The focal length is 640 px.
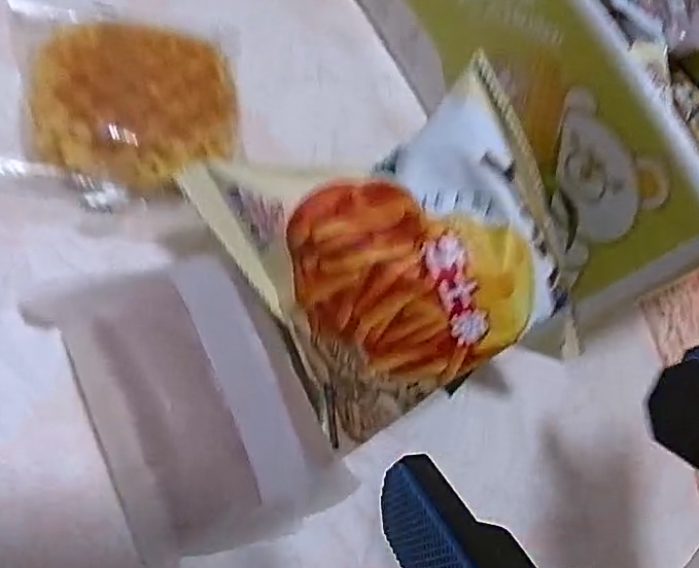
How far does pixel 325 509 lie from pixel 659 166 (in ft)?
0.604

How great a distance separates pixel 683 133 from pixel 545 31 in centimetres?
7.6

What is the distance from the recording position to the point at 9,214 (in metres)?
0.204

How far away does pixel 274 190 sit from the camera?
0.646ft

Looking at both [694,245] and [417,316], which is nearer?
[417,316]

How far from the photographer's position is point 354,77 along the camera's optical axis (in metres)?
0.326

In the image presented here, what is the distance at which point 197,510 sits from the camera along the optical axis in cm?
17.5

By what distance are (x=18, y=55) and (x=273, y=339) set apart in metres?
0.164

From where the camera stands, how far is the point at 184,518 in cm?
17.4

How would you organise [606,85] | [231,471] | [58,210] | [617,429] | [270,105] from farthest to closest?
1. [617,429]
2. [270,105]
3. [606,85]
4. [58,210]
5. [231,471]

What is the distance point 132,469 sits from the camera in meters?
0.174

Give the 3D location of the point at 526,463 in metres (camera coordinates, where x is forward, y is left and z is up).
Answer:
(0.281, -0.086, -0.081)

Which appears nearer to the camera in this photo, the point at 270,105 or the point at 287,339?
the point at 287,339

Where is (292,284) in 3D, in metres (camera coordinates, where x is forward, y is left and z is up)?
(0.189, 0.017, 0.000)

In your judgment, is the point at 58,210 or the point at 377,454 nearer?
the point at 58,210

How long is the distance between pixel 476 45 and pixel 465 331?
0.167 metres

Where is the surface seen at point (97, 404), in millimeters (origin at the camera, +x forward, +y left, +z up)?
(179, 75, -37)

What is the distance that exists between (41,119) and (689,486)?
15.96 inches

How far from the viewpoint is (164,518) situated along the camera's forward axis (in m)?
0.172

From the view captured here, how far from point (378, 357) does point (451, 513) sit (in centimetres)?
9.0

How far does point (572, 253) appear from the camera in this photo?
281 mm

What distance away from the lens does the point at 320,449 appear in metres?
0.200

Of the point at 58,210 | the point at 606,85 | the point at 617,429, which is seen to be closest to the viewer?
the point at 58,210
